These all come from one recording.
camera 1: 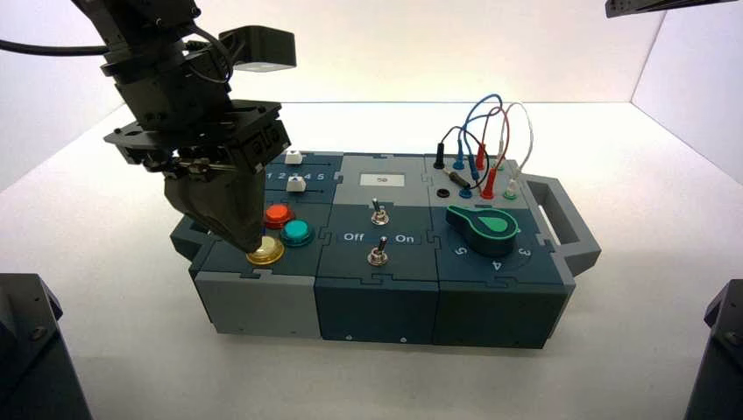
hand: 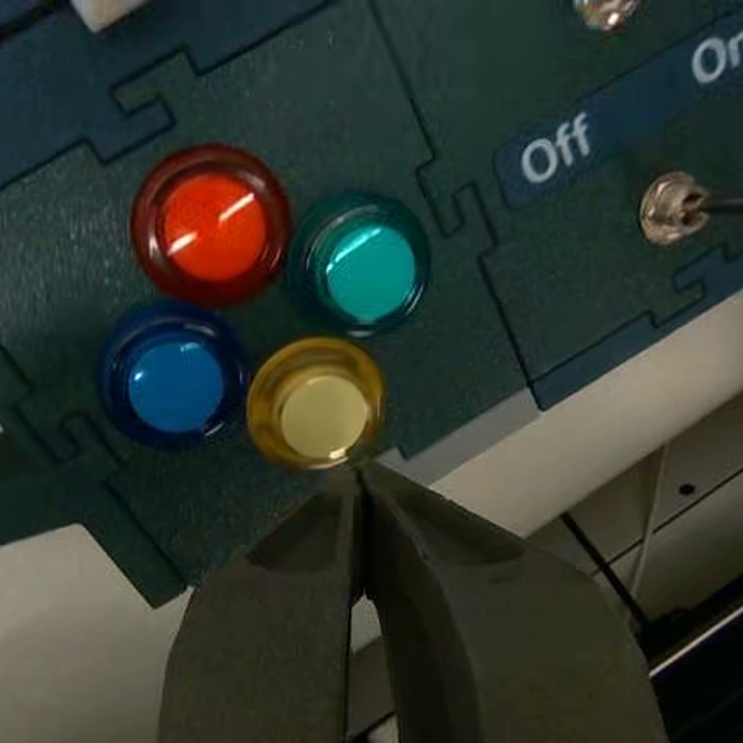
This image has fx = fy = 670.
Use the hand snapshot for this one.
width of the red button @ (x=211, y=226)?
3.2 centimetres

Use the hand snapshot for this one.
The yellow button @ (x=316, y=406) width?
3.3 centimetres

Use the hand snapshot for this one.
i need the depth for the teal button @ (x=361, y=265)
14.4 centimetres

